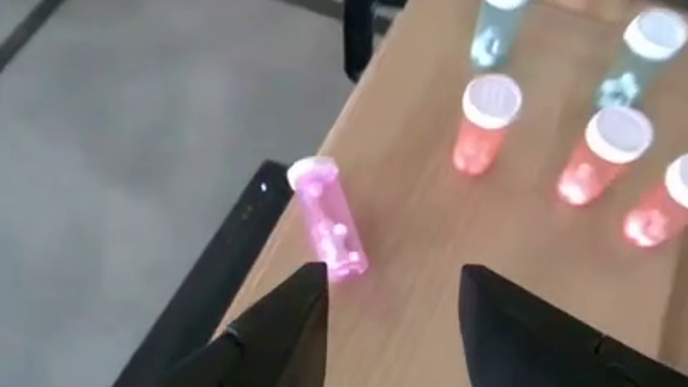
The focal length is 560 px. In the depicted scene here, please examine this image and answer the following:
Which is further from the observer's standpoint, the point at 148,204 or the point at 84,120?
the point at 84,120

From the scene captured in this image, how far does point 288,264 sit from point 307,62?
4.437 ft

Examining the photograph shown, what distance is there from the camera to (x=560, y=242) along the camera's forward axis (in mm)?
289

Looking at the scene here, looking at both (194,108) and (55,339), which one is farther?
(194,108)

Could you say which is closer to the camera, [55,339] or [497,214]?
[497,214]

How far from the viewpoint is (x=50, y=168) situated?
4.783ft

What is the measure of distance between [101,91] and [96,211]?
372mm

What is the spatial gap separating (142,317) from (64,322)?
18.3 cm

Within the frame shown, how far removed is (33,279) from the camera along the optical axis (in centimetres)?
132.5

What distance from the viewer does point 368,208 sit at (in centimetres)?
30.3

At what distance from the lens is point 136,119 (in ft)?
4.972

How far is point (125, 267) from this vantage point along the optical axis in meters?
1.328

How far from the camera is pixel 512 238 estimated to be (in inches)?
11.47

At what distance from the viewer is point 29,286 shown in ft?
4.326

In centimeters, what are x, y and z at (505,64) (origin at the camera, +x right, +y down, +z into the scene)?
(10.0, -8.0, 34.1)

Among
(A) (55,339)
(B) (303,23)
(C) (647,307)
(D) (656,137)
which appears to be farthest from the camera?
(B) (303,23)

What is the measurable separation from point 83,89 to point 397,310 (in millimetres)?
1536

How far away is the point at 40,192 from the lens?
4.678ft

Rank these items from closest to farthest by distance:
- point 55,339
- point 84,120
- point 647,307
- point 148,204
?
1. point 647,307
2. point 55,339
3. point 148,204
4. point 84,120

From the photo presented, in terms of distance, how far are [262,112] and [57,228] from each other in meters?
0.594

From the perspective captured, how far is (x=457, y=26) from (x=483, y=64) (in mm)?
34

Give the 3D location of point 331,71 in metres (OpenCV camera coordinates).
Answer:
(-0.035, -0.343, 1.559)

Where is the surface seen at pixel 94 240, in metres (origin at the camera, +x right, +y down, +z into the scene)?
(-0.609, 0.115, 1.362)
